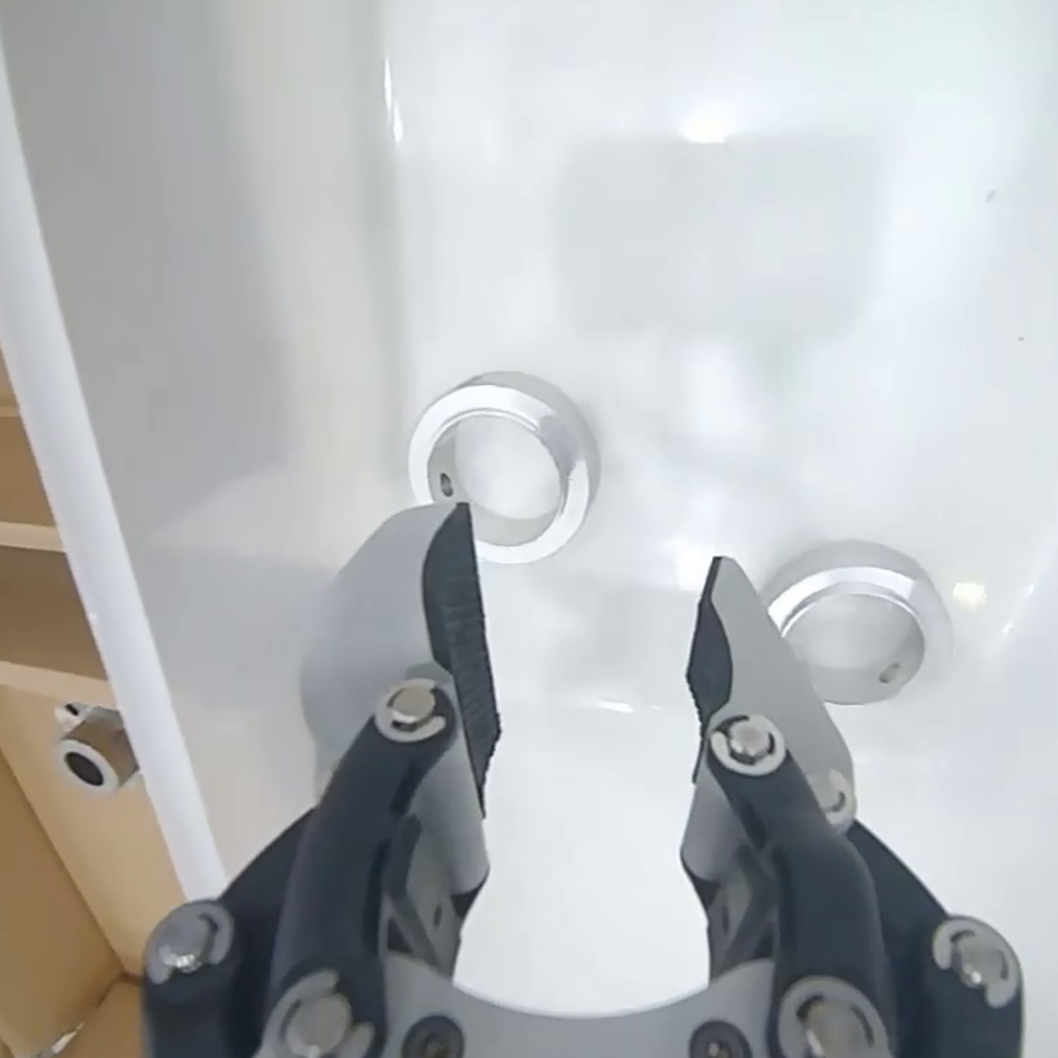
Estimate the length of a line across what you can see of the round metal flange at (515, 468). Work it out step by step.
Physical size ≈ 4.8 cm
Endpoints: (438, 400), (580, 526)
Size in the image = √((580 - 438)² + (526 - 400)²) = 190 px
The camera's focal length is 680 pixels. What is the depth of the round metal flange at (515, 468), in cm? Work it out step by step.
Depth = focal length × physical size / size in the image = 680 × 4.8 / 190 = 17.2 cm
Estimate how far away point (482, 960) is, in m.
0.310
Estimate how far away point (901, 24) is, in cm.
12.6
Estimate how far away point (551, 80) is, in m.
0.144
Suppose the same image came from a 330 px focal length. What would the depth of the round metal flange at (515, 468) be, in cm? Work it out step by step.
Depth = focal length × physical size / size in the image = 330 × 4.8 / 190 = 8.3 cm
